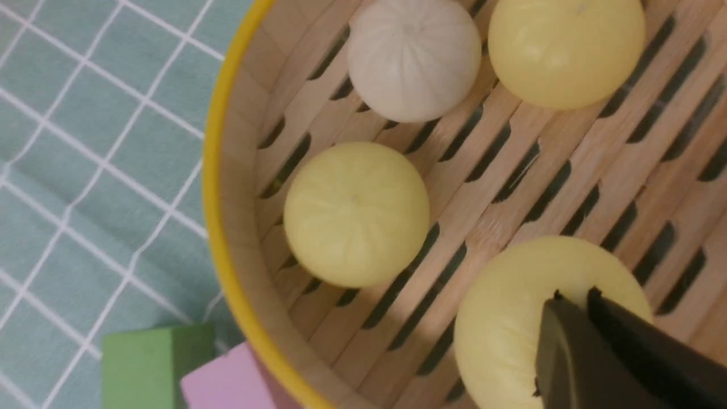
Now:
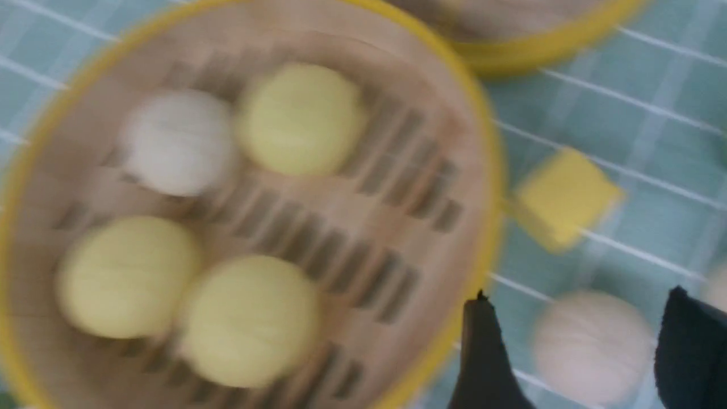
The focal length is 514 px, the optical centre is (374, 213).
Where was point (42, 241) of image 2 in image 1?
[252, 161]
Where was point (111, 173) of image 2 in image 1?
[321, 89]
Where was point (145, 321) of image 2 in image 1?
[383, 270]
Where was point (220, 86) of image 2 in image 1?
out of view
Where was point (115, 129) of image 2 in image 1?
[329, 37]
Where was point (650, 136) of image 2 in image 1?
out of view
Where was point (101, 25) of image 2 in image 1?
out of view
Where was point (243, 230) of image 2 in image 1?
[478, 173]
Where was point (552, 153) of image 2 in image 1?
out of view
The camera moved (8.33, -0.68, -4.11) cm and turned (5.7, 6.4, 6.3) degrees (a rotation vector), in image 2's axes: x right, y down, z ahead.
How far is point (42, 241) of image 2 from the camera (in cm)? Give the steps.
In image 1: (252, 161)
Lens distortion: small
Without the rotation = (252, 161) rotated by (-5.7, -6.4, -6.3) degrees = (188, 229)
Shift in x = 188 - 42 = 146 px
Pixels from centre = 188 - 374 = -186 px
Depth = (focal length * move right - pixels from centre * move ahead) / shift = (514 * 8.33 - (-186) * (-4.11)) / 146 = (4281.62 - 764.46) / 146 = 3517.16 / 146 = 24.1 cm
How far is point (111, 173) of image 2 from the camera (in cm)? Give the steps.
In image 1: (321, 89)
Lens distortion: small
Without the rotation = (321, 89) rotated by (-5.7, -6.4, -6.3) degrees = (253, 150)
Shift in x = 253 - 111 = 142 px
Pixels from centre = 253 - 374 = -121 px
Depth = (focal length * move right - pixels from centre * move ahead) / shift = (514 * 8.33 - (-121) * (-4.11)) / 142 = (4281.62 - 497.31) / 142 = 3784.31 / 142 = 26.7 cm
